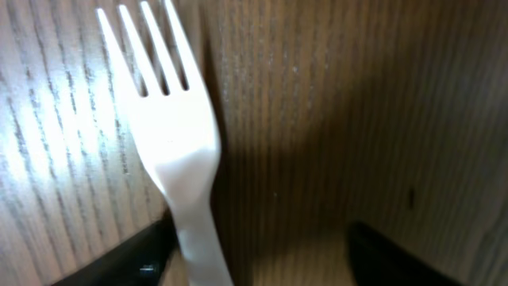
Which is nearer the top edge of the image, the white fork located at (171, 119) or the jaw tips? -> The white fork located at (171, 119).
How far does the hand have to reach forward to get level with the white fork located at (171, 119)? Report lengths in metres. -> 0.005 m.
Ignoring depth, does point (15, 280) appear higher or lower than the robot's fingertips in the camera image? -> Lower.
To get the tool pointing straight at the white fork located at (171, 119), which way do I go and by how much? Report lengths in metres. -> Left: 0.025 m, up: 0.043 m.
